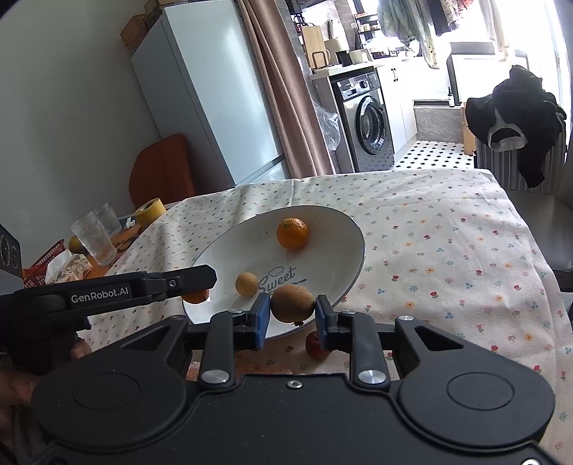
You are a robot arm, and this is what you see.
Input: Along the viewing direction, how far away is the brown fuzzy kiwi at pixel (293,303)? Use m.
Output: 0.126 meters
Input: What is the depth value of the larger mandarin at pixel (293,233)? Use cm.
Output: 31.4 centimeters
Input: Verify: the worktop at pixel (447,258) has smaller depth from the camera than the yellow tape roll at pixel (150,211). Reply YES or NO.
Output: YES
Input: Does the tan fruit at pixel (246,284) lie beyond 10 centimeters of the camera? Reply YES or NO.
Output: YES
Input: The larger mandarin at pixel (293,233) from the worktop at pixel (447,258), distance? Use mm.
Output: 177 millimeters
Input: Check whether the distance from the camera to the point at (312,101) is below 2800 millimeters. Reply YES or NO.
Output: YES
